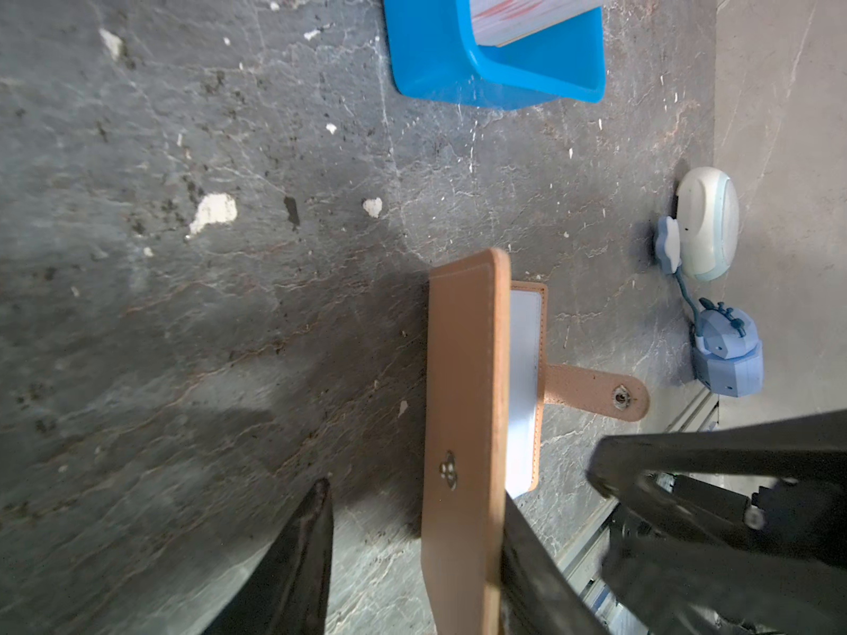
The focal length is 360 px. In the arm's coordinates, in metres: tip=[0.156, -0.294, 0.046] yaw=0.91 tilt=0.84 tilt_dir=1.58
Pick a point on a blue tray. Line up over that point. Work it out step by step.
Blue tray: at (486, 69)
Where the gripper would land: (341, 464)
Error right in the picture ≈ 0.020 m
Error up in the picture ≈ 0.112 m
Picture right, in the arm's axes = (cos(yaw), sin(yaw)) = (cos(0.91), sin(0.91)) = (0.614, 0.790)
Picture up, in the arm's axes = (-sin(yaw), cos(yaw)) = (-0.790, 0.614)
Move = error right * picture right + error up * picture up = 0.020 * (0.614, 0.790) + 0.112 * (-0.790, 0.614) = (-0.076, 0.085) m
Target = tip + move = (0.156, -0.294) + (-0.076, 0.085) = (0.080, -0.209) m
Distance to move = sqrt((-0.076)^2 + 0.085^2) = 0.114 m
Already lined up (within 0.02 m)? 0.114 >= 0.02, so no
